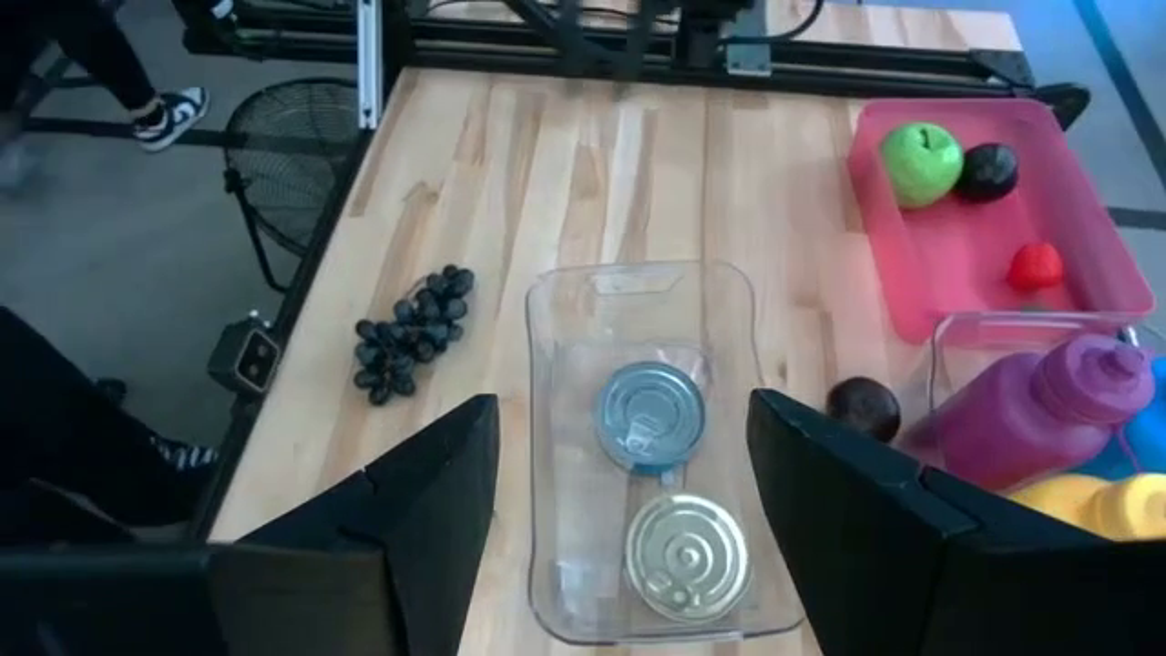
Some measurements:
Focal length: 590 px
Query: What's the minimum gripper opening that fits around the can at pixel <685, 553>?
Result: 8.2 centimeters
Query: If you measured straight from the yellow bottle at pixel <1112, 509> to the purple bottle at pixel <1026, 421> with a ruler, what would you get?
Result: 6.6 centimeters
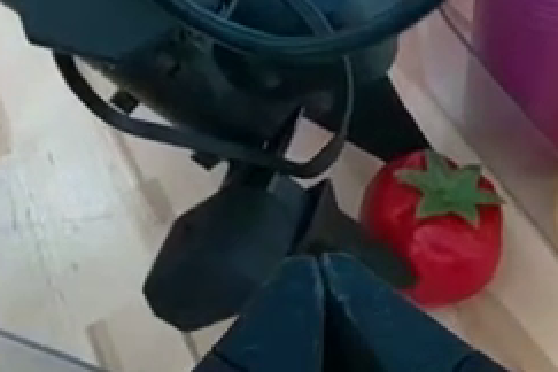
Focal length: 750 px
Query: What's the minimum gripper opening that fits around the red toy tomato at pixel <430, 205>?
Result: 5.1 centimeters
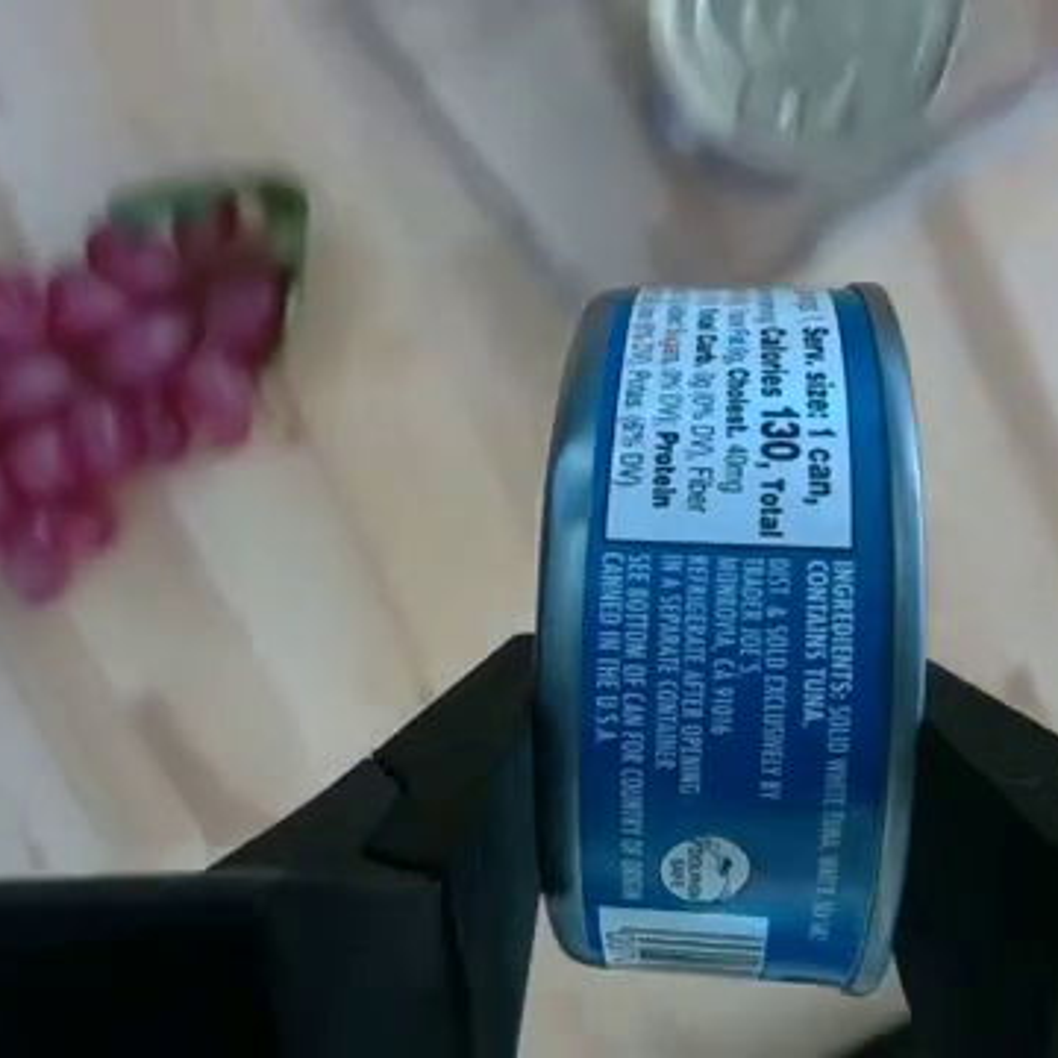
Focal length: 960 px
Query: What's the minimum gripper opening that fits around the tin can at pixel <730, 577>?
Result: 3.3 centimeters
